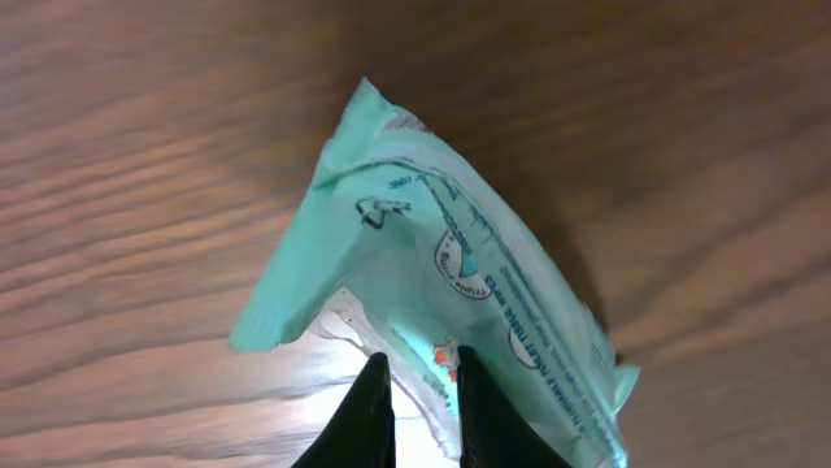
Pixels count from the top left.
From the end effector fingertips to the packet it is 4 centimeters.
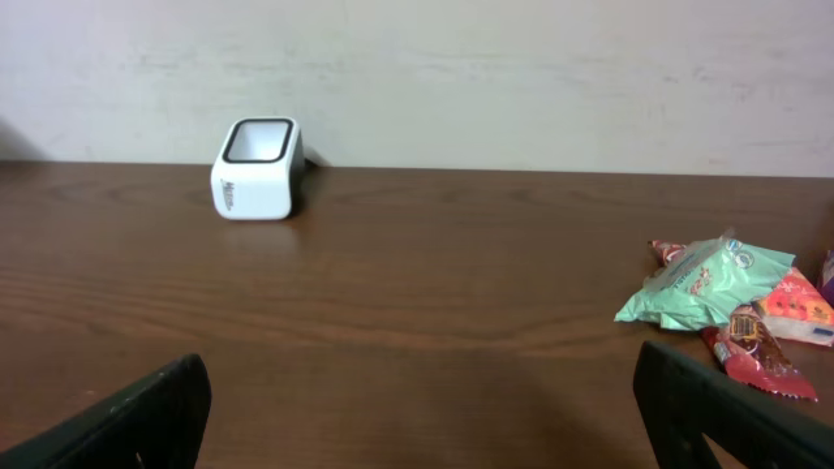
From the end effector fingertips to the mint-green packet it is 33 centimeters.
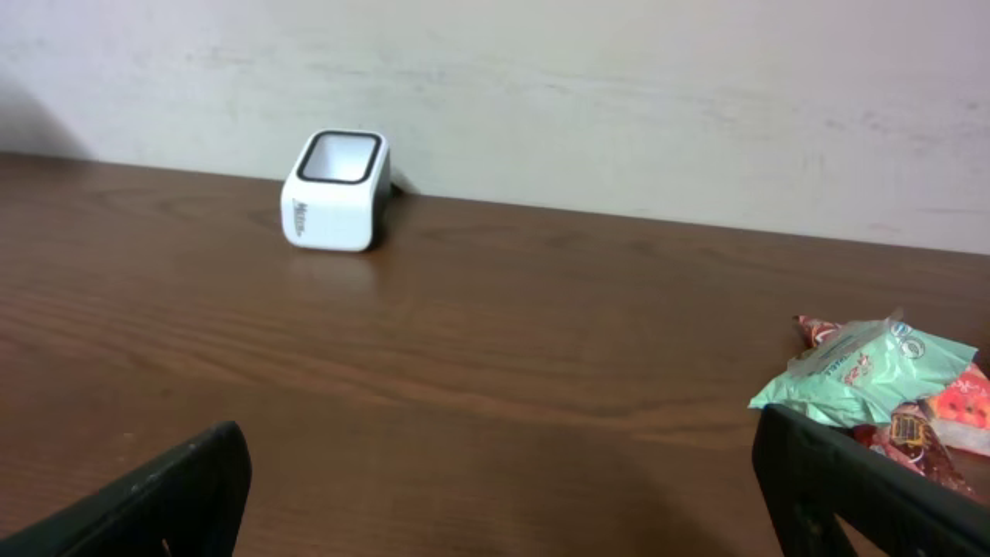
From the end effector fingertips to the mint-green packet it is 34 centimeters.
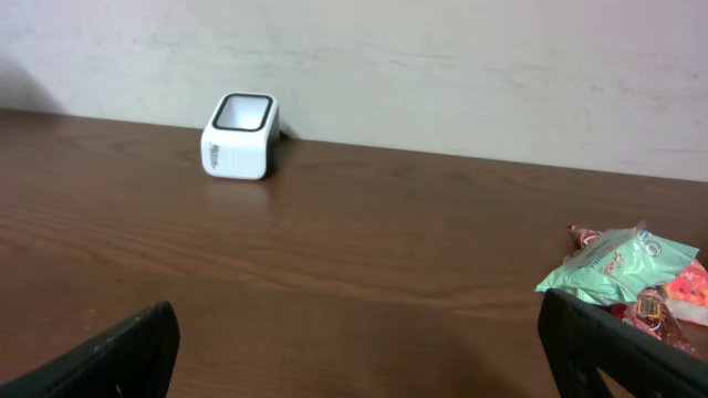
From the end effector fingertips to the mint-green packet it is 34 centimeters.
